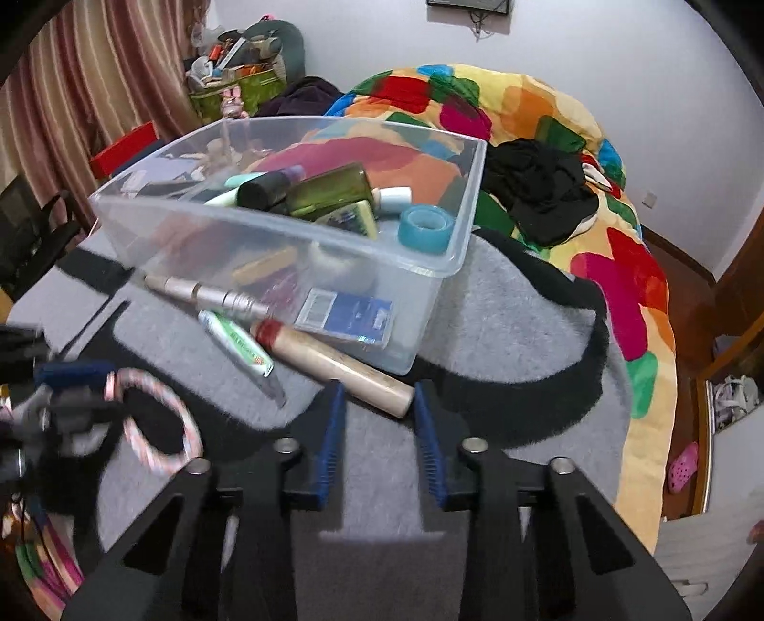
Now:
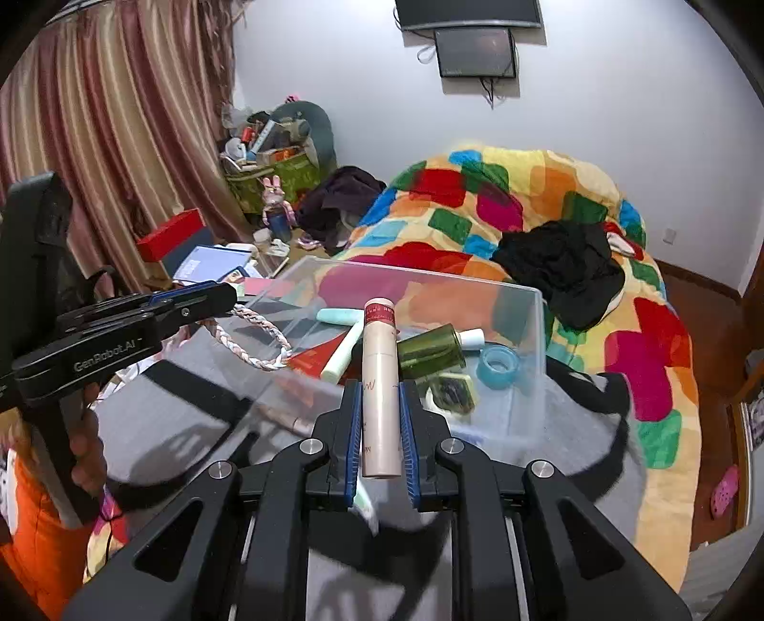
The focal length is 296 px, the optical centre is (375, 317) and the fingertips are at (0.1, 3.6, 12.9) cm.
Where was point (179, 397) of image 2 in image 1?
[76, 278]
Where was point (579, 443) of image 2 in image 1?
[539, 342]
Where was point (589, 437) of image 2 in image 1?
[554, 338]
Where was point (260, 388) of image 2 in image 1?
[146, 256]
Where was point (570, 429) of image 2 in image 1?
[525, 319]
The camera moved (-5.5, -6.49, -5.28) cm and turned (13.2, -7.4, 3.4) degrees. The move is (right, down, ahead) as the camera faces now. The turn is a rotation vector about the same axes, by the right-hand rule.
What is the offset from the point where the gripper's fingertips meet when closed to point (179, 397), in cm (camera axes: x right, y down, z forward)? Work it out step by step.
Match in image 1: (76, 278)
Lens distortion: too large to triangulate
Estimated depth ≈ 26.8 cm
Right of the camera ≈ -21.9 cm
Down from the camera ≈ 9.0 cm
From the fingertips = (right, down, depth) − fingertips = (-21.9, 9.0, 26.8) − (0.1, 3.6, 12.9) = (-22.0, 5.4, 13.9) cm
Between the fingers? no
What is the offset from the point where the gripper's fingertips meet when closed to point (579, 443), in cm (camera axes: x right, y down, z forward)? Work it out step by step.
Match in image 1: (539, 342)
Lens distortion: too large to triangulate
Estimated depth ≈ 18.5 cm
Right of the camera ≈ 16.9 cm
Down from the camera ≈ 10.4 cm
From the fingertips = (right, down, depth) − fingertips = (16.9, 10.4, 18.5) − (0.1, 3.6, 12.9) = (16.8, 6.8, 5.6) cm
Between the fingers? no
